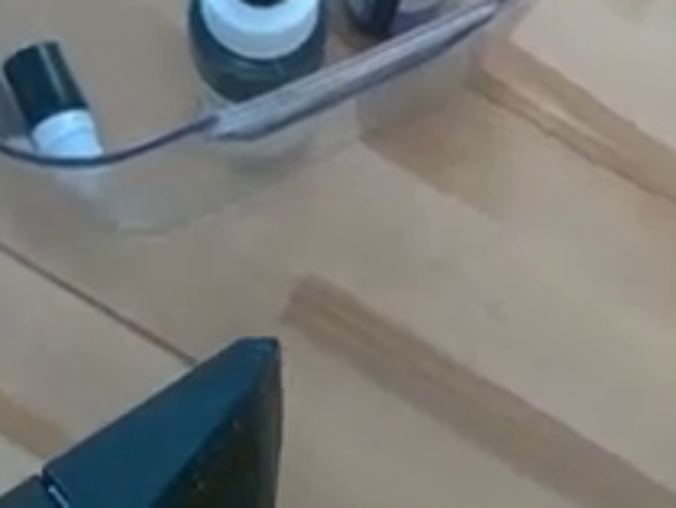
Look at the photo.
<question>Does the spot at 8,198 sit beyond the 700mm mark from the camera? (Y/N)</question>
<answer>N</answer>
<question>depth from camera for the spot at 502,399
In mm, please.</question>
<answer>The spot at 502,399 sits about 323mm away.</answer>
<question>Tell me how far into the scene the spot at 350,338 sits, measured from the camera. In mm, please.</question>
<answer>I'd estimate 324mm.</answer>
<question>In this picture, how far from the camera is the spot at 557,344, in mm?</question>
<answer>I'd say 329mm.</answer>
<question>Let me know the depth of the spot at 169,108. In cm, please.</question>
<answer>Maybe 33.5cm.</answer>
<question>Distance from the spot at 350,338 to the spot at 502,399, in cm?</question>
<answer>5.0cm</answer>
